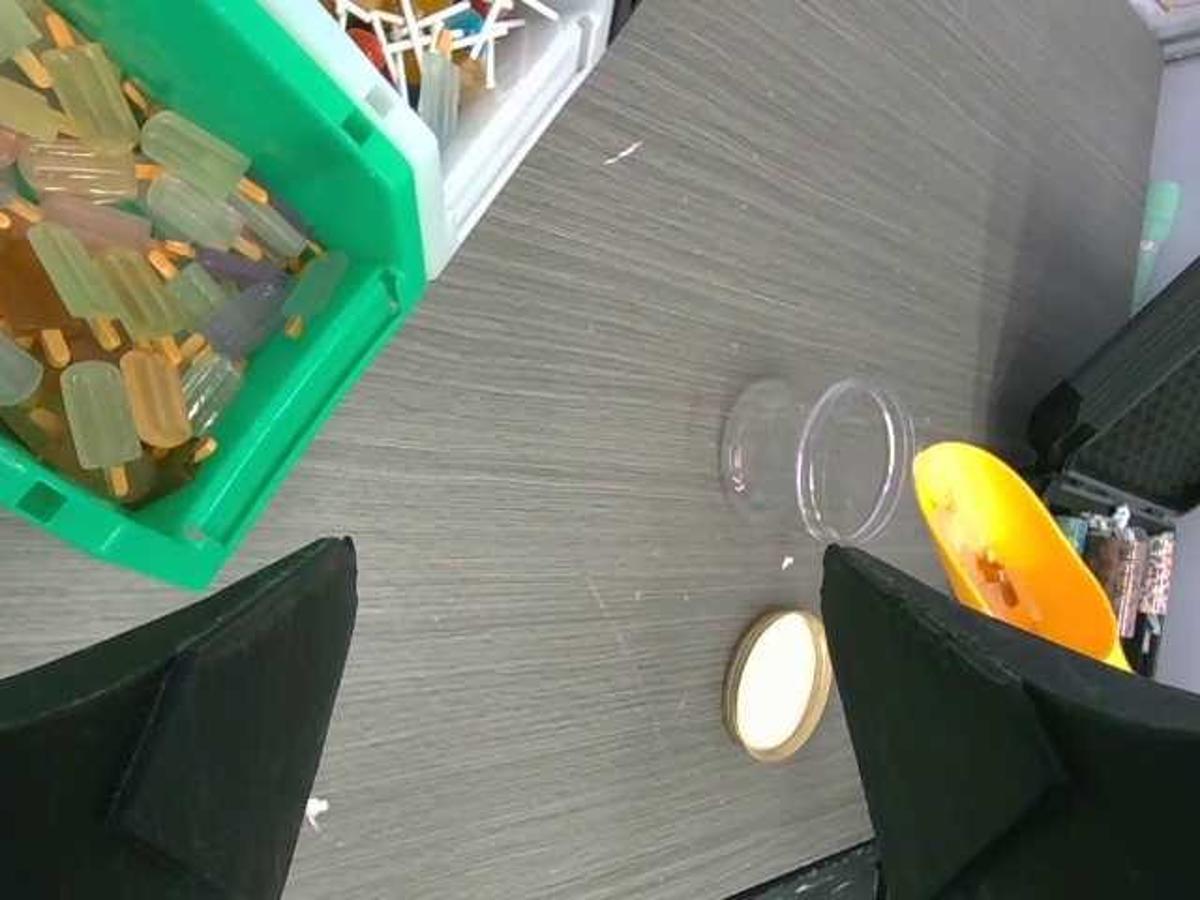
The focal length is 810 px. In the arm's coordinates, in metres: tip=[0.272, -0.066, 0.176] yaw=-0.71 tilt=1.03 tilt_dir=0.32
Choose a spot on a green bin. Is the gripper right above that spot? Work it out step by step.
Green bin: pixel (205, 51)
Where the gripper would land: (277, 487)
Error right in the image ≈ -0.038 m
Error up in the image ≈ 0.112 m
Image right, in the arm's axes = (cos(yaw), sin(yaw)) = (cos(-0.71), sin(-0.71)) = (0.758, -0.652)
Image up, in the arm's axes = (-sin(yaw), cos(yaw)) = (0.652, 0.758)
Move = error right × image right + error up × image up = -0.038 × (0.758, -0.652) + 0.112 × (0.652, 0.758) = (0.044, 0.110) m
Target = tip + move = (0.272, -0.066) + (0.044, 0.110) = (0.316, 0.044) m
Distance to move = √(0.044² + 0.110²) = 0.118 m
Lined up (within 0.02 m)? 0.118 ≥ 0.02, so no
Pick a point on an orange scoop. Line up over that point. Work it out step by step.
Orange scoop: pixel (1022, 580)
Where the gripper would land: (277, 487)
Error right in the image ≈ 0.296 m
Error up in the image ≈ -0.051 m
Image right, in the arm's axes = (cos(yaw), sin(yaw)) = (cos(-0.71), sin(-0.71)) = (0.758, -0.652)
Image up, in the arm's axes = (-sin(yaw), cos(yaw)) = (0.652, 0.758)
Move = error right × image right + error up × image up = 0.296 × (0.758, -0.652) + (-0.051) × (0.652, 0.758) = (0.191, -0.232) m
Target = tip + move = (0.272, -0.066) + (0.191, -0.232) = (0.463, -0.298) m
Distance to move = √(0.191² + (-0.232)²) = 0.301 m
Lined up before the move (within 0.02 m)? 0.301 ≥ 0.02, so no
